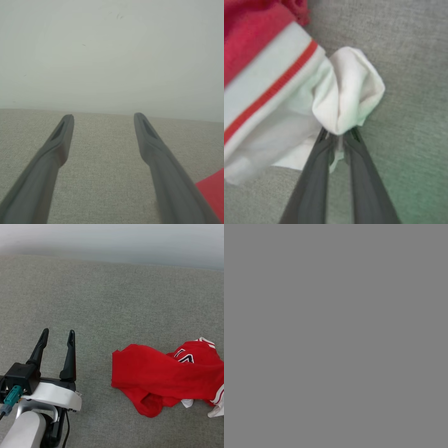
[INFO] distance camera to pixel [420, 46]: 78 millimeters.
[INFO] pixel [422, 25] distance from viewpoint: 77 millimeters.
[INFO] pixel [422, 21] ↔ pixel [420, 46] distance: 13 millimeters.
